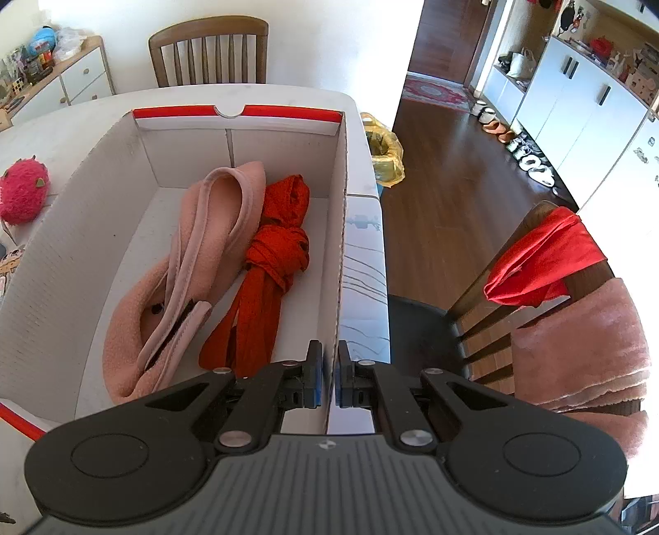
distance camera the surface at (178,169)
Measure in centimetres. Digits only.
28.0
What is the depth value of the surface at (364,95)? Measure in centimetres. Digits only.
110.7
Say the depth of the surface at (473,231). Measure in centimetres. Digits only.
130.9
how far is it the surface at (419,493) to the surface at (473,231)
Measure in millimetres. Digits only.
1454
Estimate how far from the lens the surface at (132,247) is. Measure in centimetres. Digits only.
26.0
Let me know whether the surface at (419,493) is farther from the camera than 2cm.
yes
